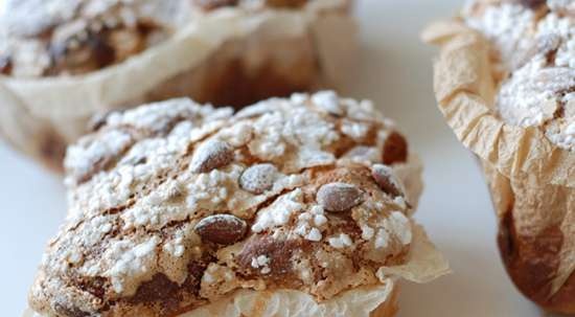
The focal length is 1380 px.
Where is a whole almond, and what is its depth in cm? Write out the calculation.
Pixel: (222, 228)
Edge pixels: (193, 228), (246, 229)
Size in the image = sqrt((246 - 193)**2 + (229 - 228)**2) = 53 px
Physical size ~ 2.2 cm
Depth = focal length * physical size / size in the image = 1380 * 2.2 / 53 = 57.3 cm
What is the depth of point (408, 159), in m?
0.653
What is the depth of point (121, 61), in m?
0.738
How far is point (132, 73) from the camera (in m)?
0.726
